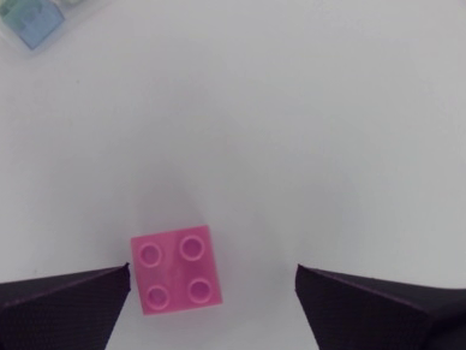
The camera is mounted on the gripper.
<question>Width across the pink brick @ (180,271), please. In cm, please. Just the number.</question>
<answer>3.1</answer>
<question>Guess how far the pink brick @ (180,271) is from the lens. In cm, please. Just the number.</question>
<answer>10.1</answer>
